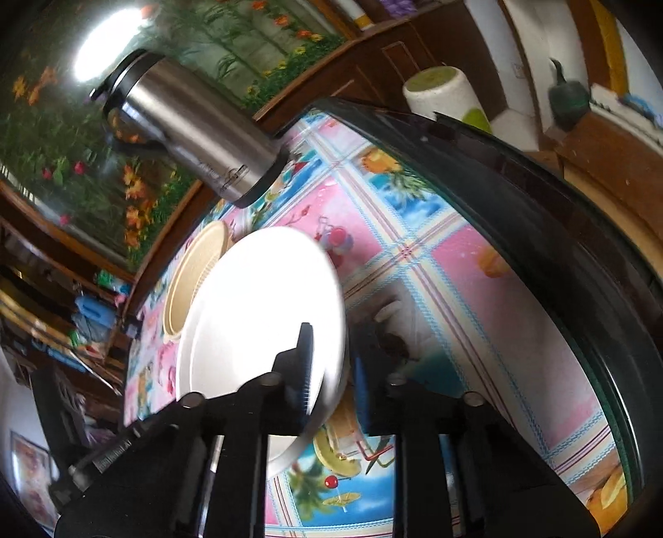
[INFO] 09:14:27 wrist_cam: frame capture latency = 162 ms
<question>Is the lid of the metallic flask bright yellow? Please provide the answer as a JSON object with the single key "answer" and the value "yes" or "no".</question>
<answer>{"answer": "no"}</answer>
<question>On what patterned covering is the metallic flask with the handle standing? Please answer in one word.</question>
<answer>Tablecloth</answer>
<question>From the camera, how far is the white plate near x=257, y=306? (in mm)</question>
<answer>180 millimeters.</answer>
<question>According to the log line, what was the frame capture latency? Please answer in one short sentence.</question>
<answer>The frame capture latency was 162 ms.</answer>
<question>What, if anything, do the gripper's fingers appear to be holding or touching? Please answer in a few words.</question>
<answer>The rim of a white plate</answer>
